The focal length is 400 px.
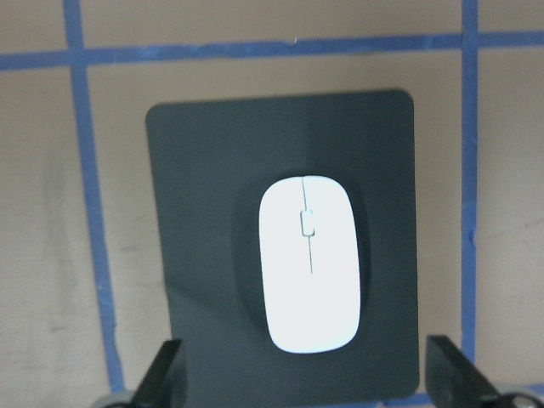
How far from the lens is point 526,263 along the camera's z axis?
0.867 ft

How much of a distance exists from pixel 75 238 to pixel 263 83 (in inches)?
6.00

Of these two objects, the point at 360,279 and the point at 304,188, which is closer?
the point at 304,188

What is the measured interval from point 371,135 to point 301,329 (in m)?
0.127

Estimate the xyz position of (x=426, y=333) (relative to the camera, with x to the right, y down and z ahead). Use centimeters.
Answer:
(10.3, 8.8, 26.8)

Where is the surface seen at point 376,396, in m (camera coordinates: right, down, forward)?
(0.071, 0.133, 0.272)

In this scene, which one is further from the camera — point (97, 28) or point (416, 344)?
point (416, 344)

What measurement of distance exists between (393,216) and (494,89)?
0.331 feet

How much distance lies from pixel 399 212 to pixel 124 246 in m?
0.177

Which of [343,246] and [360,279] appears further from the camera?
[360,279]

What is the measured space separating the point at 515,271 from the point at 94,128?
0.287m

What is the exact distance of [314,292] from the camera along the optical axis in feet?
0.771

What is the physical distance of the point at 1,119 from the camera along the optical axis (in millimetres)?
238

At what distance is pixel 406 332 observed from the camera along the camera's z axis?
267 millimetres

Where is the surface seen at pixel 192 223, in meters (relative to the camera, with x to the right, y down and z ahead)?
(-0.052, 0.013, 0.251)

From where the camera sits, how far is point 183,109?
241 millimetres

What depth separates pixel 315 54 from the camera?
0.241 m

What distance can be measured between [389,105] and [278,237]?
0.353 feet

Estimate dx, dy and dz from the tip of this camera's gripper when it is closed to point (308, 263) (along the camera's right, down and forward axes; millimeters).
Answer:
(9, -22, 72)

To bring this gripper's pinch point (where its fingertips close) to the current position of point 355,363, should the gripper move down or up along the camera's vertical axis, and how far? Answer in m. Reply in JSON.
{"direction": "down", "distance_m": 0.051}

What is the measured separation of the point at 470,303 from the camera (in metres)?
0.266

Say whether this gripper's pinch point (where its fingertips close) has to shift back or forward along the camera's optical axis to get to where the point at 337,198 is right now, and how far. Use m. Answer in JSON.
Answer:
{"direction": "forward", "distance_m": 0.074}

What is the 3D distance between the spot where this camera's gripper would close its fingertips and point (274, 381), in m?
0.125

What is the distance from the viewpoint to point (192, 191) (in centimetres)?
24.8

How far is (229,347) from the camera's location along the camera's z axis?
263 mm
